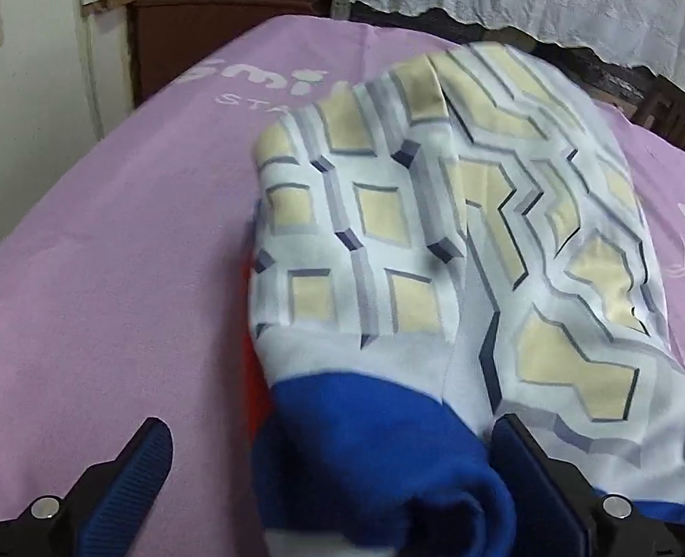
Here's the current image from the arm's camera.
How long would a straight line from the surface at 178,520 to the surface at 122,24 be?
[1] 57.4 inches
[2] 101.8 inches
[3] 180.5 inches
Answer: [1]
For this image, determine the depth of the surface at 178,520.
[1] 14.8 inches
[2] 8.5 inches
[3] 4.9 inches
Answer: [3]
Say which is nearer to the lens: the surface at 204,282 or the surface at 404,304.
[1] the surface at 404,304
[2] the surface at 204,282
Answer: [1]
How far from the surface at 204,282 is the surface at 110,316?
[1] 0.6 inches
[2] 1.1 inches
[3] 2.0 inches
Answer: [3]
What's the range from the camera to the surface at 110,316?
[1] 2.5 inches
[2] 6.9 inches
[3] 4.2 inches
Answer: [2]
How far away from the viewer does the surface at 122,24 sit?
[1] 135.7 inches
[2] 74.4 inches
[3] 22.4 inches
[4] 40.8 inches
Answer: [4]
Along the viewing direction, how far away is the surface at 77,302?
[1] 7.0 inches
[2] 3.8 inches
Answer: [1]
